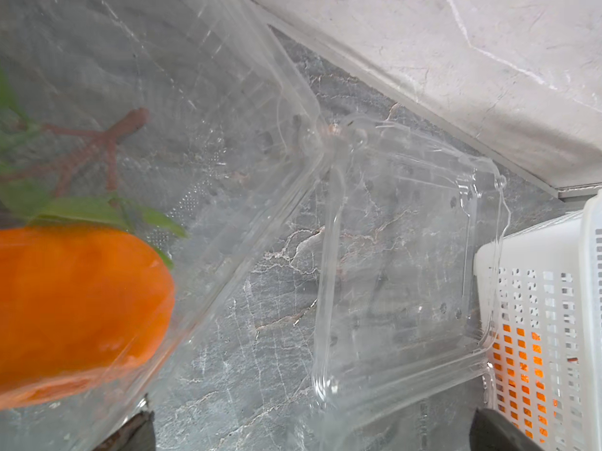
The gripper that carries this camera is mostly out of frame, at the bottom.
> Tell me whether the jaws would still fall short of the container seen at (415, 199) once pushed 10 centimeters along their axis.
yep
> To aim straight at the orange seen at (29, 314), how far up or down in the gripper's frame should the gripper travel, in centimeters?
Looks like 3.9 centimeters up.
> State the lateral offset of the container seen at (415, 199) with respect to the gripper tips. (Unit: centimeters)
Looks like 8.6 centimeters to the right.
